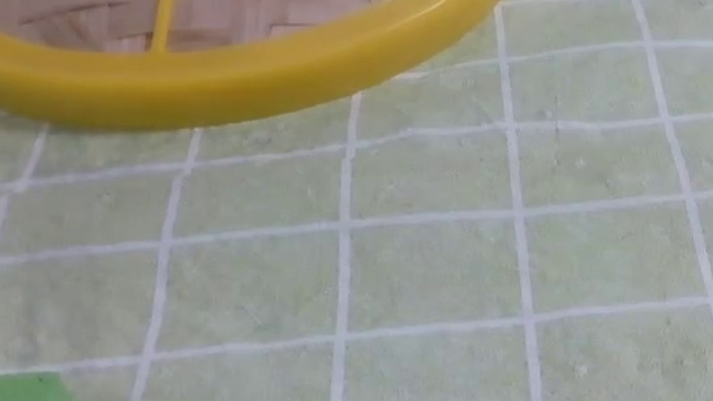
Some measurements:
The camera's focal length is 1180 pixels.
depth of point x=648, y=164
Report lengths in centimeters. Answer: 34.2 centimeters or so.
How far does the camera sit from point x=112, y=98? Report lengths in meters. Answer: About 0.392 meters.
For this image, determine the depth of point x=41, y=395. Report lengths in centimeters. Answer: Its depth is about 25.9 centimeters.
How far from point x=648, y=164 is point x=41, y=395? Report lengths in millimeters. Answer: Around 179 millimeters.
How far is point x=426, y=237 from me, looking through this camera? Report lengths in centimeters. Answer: 33.2 centimeters.
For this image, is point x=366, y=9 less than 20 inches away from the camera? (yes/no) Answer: Yes
